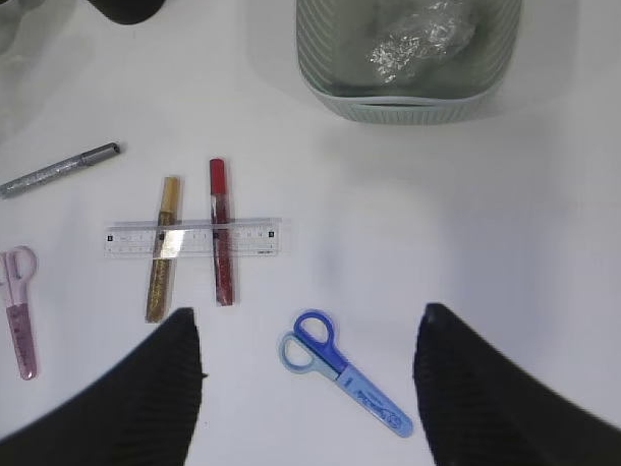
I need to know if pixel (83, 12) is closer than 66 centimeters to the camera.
yes

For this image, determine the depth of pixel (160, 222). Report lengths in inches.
17.8 inches

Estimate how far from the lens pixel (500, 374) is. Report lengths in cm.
8.6 centimeters

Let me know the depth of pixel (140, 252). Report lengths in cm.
45.3 centimeters

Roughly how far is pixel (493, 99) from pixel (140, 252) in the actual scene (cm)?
33.3 centimeters

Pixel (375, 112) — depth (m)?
0.370 meters

